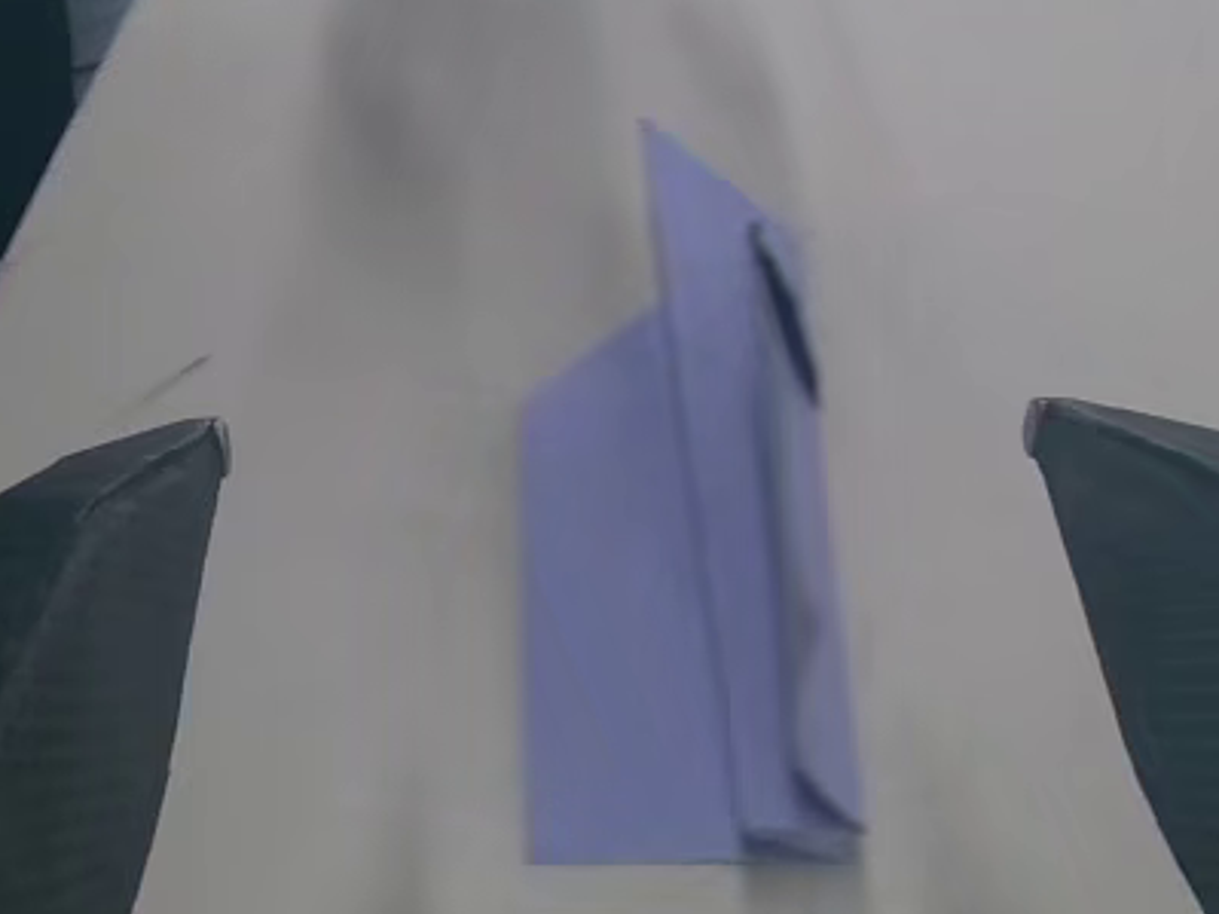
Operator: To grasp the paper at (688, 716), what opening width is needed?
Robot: To fit around the paper at (688, 716), the fingers should spread 0.050 metres.
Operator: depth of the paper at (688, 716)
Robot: In this image, the depth of the paper at (688, 716) is roughly 0.178 metres.
